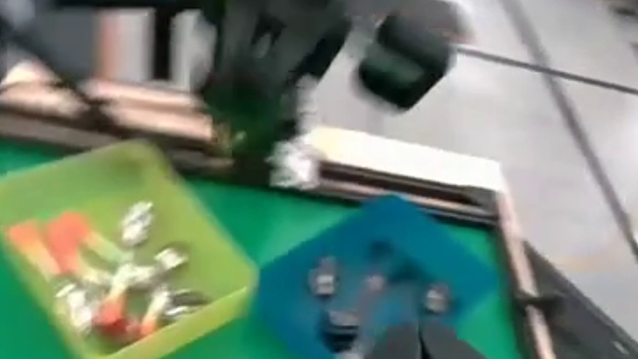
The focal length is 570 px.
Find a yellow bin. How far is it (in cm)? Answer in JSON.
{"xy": [92, 183], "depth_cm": 67.7}
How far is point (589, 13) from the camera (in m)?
4.276
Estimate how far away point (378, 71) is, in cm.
33.8
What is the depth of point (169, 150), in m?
0.786
